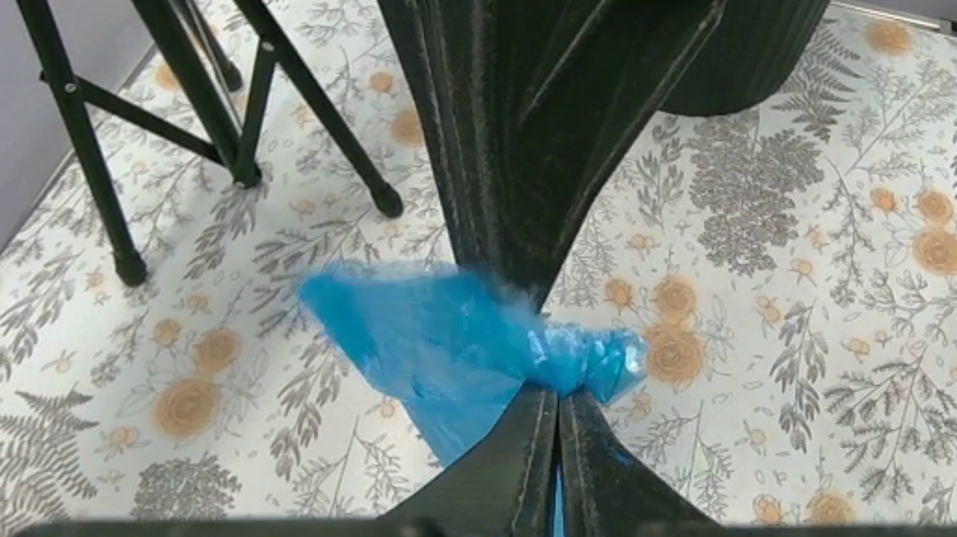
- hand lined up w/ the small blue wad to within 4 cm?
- Yep
